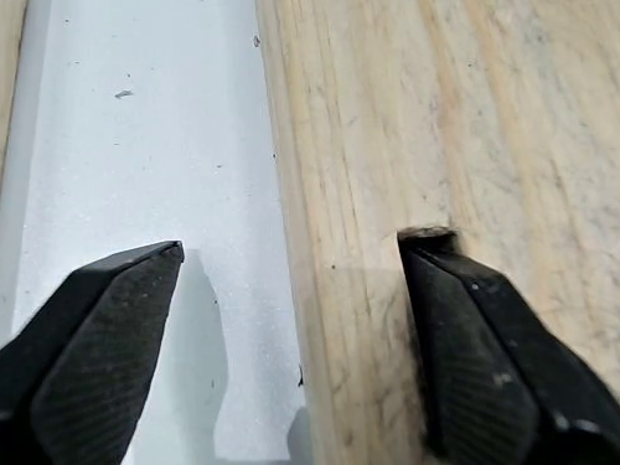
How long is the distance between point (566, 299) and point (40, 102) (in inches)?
6.83

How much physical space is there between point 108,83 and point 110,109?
0.038ft

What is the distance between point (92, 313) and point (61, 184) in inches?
3.32

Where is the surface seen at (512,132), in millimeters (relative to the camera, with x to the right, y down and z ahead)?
(52, -26, 99)

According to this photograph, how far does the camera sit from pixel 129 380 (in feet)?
0.241

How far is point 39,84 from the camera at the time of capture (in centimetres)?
13.6

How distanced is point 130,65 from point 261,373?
122 mm

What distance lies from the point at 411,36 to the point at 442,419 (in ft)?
0.317

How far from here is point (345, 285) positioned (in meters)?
0.085

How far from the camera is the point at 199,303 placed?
0.113m

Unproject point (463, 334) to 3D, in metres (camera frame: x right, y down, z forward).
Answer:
(0.027, 0.018, 0.066)

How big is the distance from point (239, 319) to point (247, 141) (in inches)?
2.45

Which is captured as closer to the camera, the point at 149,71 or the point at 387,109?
the point at 387,109

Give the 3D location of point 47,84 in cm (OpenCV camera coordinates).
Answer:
(-9.6, -5.4, 13.6)

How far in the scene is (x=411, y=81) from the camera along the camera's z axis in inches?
3.99

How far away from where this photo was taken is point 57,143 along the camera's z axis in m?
0.129

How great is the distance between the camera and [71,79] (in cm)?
13.8

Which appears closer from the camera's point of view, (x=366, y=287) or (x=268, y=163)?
(x=366, y=287)

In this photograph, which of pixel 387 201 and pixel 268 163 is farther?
pixel 268 163

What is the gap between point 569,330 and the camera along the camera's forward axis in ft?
0.264

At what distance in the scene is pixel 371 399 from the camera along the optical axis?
78 mm
